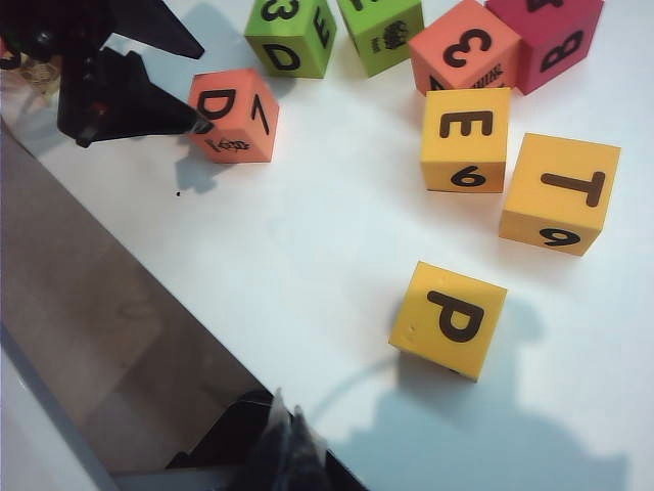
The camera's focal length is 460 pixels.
**Select the object closer to the gripper's fingertips: the green block at (289, 33) or the P-topped block at (448, 316).
A: the green block
B: the P-topped block**
B

**In the picture, is the P-topped block at (448, 316) further left or further right than the pink cube at (555, 30)?
A: right
B: left**
B

**To get to the P-topped block at (448, 316), does the pink cube at (555, 30) need to travel up or down in the frame?
A: up
B: down**
B

